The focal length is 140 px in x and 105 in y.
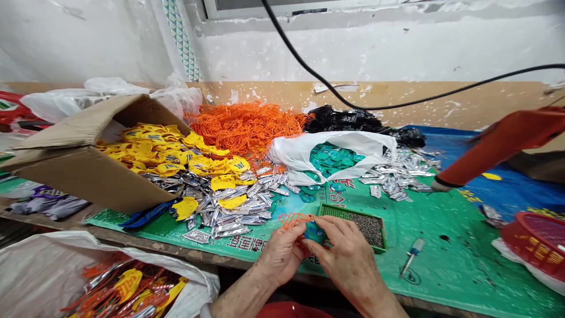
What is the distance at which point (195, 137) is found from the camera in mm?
537

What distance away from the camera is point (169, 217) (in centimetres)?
36.4

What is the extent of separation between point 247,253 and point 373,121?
82.6cm

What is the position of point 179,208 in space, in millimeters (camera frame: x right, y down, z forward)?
(-248, 163, 361)

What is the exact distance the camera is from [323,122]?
0.726 meters

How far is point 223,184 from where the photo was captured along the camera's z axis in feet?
1.371

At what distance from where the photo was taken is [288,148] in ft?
1.658

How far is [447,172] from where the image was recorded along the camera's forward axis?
288 millimetres

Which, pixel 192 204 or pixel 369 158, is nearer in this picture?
pixel 192 204

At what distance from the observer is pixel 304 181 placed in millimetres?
438

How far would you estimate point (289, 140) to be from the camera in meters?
0.528

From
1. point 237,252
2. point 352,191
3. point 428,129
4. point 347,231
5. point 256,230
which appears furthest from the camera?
point 428,129

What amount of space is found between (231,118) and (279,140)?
1.018 feet

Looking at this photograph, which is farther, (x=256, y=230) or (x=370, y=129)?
(x=370, y=129)

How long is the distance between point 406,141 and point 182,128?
971mm

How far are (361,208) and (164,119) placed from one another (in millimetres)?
735

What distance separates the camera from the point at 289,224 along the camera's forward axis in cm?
27.3

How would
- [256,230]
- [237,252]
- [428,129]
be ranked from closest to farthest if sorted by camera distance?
[237,252]
[256,230]
[428,129]

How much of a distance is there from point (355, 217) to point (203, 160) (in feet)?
1.646

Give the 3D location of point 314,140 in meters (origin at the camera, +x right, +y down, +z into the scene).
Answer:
(0.133, -0.093, 0.487)

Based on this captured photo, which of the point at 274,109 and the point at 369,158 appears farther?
the point at 274,109

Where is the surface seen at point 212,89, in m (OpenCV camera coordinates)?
(-0.377, -0.560, 0.828)

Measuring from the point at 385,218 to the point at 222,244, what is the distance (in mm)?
401
